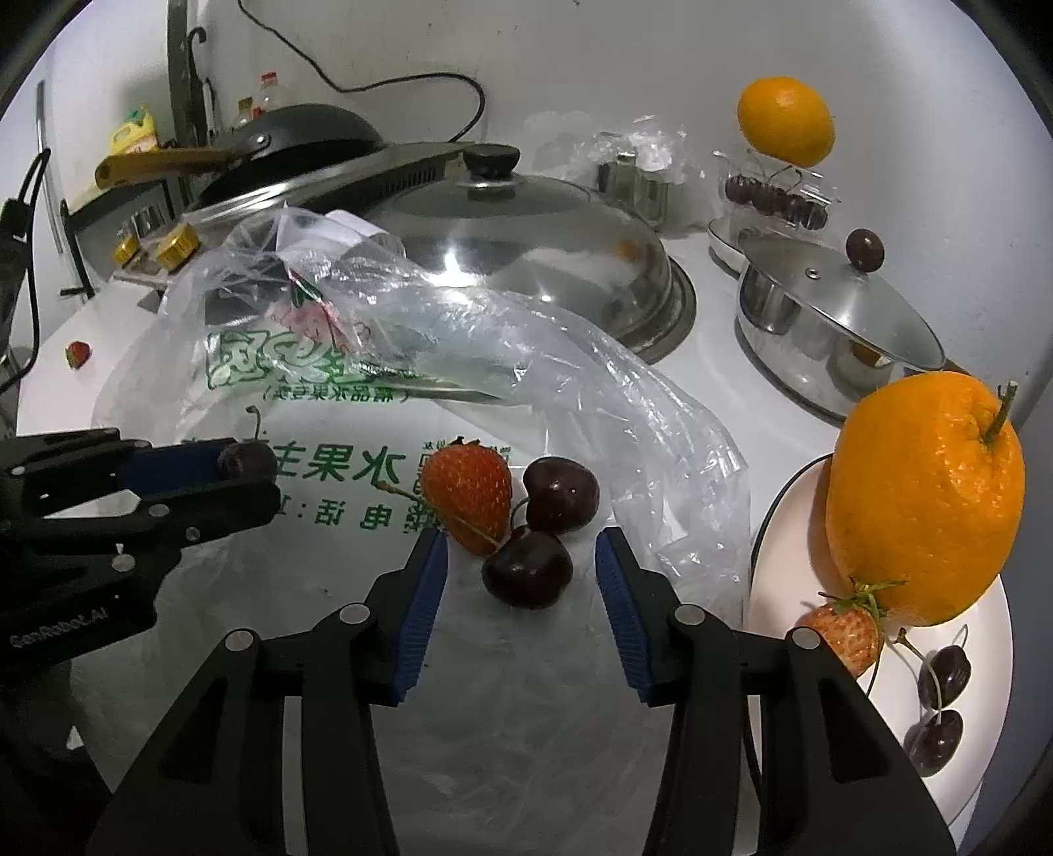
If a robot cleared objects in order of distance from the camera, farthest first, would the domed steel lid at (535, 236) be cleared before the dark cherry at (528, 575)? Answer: yes
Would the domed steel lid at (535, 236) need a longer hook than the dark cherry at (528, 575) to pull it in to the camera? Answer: yes
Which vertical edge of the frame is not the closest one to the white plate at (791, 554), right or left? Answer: left
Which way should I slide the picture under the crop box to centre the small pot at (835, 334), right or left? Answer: left
